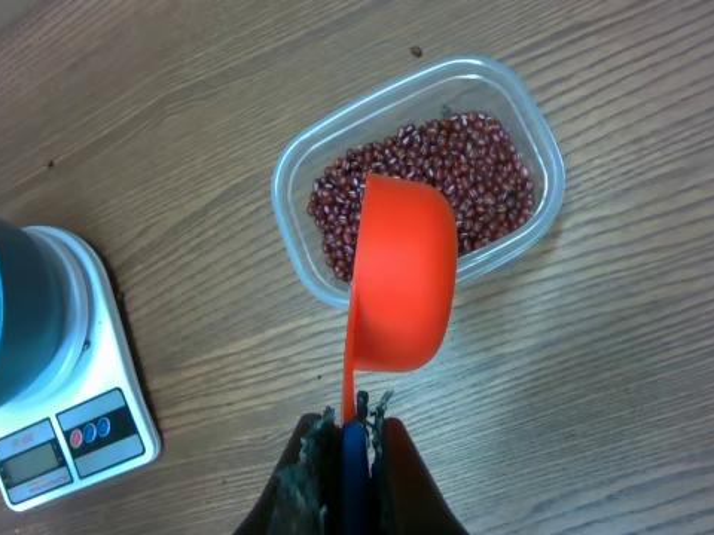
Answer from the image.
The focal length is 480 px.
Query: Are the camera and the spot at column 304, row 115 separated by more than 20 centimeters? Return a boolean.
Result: True
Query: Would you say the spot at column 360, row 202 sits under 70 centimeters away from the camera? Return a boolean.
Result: True
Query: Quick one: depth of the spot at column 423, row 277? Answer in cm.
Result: Estimated at 12.4 centimeters.
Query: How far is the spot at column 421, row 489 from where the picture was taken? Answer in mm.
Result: Estimated at 66 millimeters.
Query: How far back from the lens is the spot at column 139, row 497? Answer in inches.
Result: About 15.1 inches from the camera.
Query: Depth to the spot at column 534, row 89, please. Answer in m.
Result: It's about 0.323 meters away.
